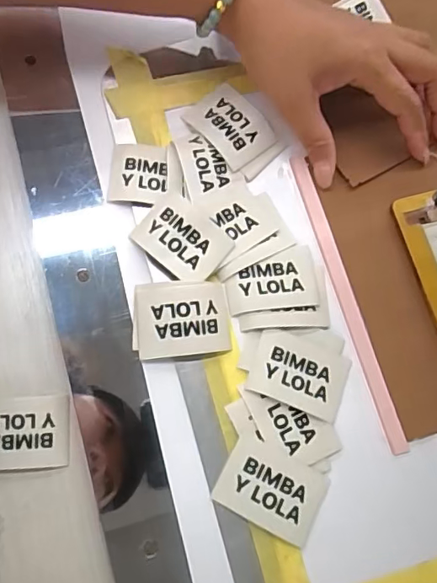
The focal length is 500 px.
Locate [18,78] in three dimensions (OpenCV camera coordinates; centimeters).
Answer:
(-13.8, -14.7, 34.1)

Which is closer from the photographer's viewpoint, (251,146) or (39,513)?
(39,513)

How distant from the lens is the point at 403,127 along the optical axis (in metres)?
0.331

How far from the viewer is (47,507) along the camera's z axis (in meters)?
0.292

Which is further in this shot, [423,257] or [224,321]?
[423,257]

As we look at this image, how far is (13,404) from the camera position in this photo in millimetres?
298

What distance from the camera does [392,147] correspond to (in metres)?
0.350

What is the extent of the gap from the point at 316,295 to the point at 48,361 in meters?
0.174

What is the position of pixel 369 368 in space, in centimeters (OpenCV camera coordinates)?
(9.2, 4.7, 31.4)

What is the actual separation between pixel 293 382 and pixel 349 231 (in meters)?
0.109

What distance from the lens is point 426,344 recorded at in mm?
323

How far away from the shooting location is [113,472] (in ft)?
1.935

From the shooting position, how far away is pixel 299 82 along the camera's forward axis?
31.6 centimetres

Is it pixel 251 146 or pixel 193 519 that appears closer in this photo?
pixel 193 519

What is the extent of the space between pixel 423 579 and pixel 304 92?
0.294 m

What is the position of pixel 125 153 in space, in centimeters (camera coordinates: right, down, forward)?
(-6.1, -8.9, 32.3)

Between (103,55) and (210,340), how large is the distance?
213 mm

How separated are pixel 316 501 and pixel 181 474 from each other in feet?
0.259

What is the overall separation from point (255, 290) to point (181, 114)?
0.133m

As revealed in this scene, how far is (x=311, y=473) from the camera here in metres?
0.292

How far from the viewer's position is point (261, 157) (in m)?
0.337
